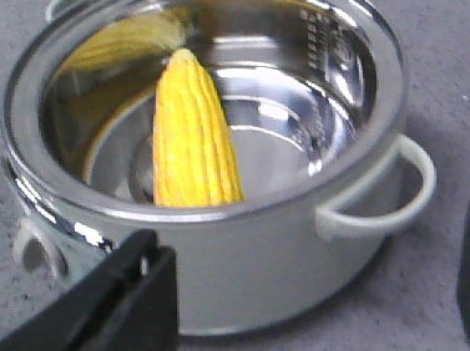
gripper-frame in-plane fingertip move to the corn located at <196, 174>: 0.066 metres to the left, 0.095 metres down
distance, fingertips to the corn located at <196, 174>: 0.250 metres
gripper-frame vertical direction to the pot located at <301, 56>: down
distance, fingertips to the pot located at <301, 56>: 0.348 metres
